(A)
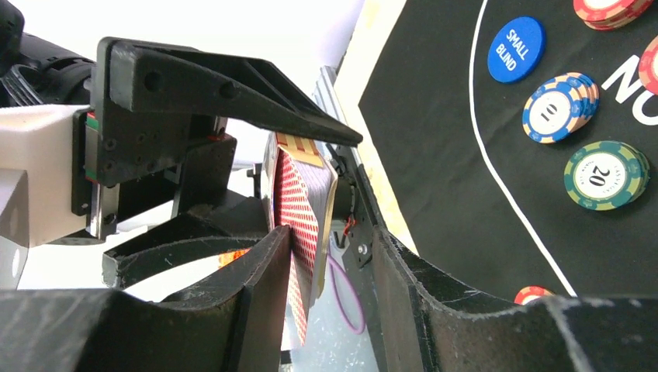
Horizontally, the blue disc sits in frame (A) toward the right.
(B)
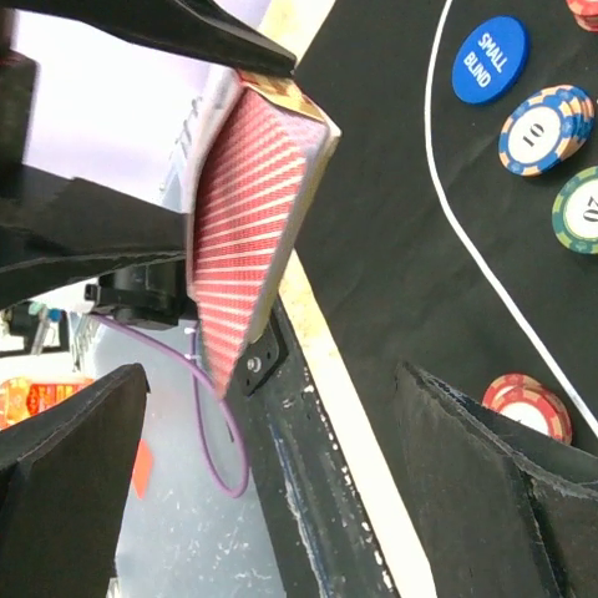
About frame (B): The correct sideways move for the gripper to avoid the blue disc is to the left.
